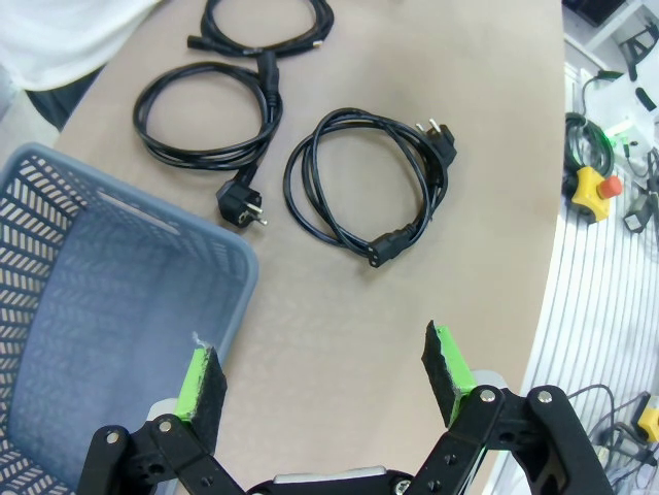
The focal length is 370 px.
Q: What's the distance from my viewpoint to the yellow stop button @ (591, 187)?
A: 0.559 metres
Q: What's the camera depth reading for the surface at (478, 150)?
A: 0.417 metres
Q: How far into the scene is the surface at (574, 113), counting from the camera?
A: 0.616 metres
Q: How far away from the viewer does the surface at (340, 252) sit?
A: 0.364 metres
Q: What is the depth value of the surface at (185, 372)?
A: 0.317 metres
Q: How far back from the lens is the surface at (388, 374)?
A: 0.348 metres
